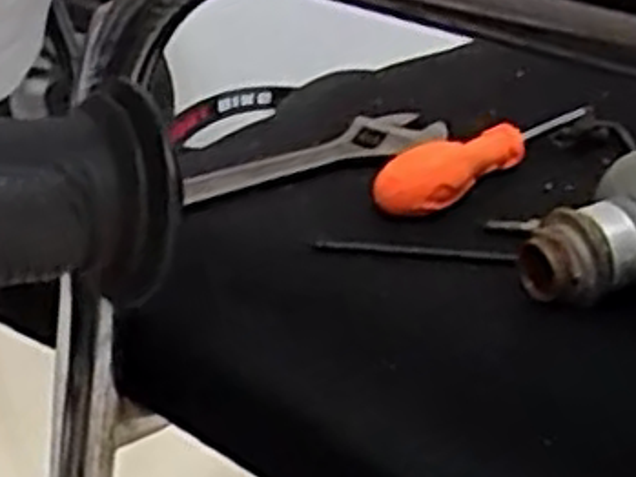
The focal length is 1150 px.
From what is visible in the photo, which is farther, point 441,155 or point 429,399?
point 441,155

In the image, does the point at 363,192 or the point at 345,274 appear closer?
the point at 345,274

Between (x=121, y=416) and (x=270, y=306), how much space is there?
95 mm

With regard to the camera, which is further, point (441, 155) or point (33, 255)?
point (441, 155)

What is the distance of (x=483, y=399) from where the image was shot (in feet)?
1.39

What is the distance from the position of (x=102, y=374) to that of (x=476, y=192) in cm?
21.8

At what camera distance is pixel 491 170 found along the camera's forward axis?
0.60 m

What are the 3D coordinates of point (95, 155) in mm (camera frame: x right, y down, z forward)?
(-34, -13, 176)

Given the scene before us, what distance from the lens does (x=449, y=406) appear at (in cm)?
41.9

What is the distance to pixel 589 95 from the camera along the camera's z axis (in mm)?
678

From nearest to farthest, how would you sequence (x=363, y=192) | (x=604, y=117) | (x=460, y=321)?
(x=460, y=321), (x=363, y=192), (x=604, y=117)

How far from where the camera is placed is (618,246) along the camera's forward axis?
19.03 inches

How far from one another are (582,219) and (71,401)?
231 millimetres

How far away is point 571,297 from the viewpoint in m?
0.48

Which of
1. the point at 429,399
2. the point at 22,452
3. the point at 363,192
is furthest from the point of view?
the point at 22,452

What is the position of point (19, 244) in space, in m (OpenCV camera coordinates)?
(-0.045, 0.001, 0.175)

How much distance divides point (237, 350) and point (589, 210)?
171mm

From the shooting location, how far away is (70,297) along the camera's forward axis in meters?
0.47

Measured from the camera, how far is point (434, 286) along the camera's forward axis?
1.564 feet

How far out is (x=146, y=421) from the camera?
502 mm

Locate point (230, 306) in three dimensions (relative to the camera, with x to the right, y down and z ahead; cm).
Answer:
(-3.5, 2.8, 46.6)

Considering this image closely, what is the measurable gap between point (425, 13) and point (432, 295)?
0.19 meters

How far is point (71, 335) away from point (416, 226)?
179mm
